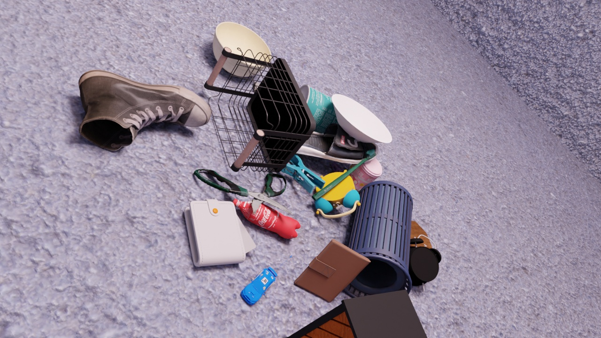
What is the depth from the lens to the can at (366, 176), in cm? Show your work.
Edge pixels: (353, 182), (380, 164)
Physical span parallel to the image plane ≈ 8.0 cm
Span in pixels = √((380 - 353)² + (182 - 164)²) = 32 px
Focal length ≈ 430 px
Depth = focal length · physical span / span in pixels = 430 · 8.0 / 32 = 107.5 cm
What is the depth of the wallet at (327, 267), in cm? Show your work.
Edge pixels: (352, 249), (310, 292)
Physical span parallel to the image plane ≈ 11.0 cm
Span in pixels = √((352 - 310)² + (292 - 249)²) = 60 px
Depth = focal length · physical span / span in pixels = 430 · 11.0 / 60 = 78.8 cm
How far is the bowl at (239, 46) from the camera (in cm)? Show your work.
Edge pixels: (212, 52), (271, 52)
Physical span parallel to the image plane ≈ 14.4 cm
Span in pixels = 271 - 212 = 59 px
Depth = focal length · physical span / span in pixels = 430 · 14.4 / 59 = 104.9 cm
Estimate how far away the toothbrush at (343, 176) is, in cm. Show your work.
Edge pixels: (313, 199), (375, 150)
Physical span parallel to the image plane ≈ 17.4 cm
Span in pixels = √((375 - 313)² + (199 - 150)²) = 79 px
Depth = focal length · physical span / span in pixels = 430 · 17.4 / 79 = 94.7 cm
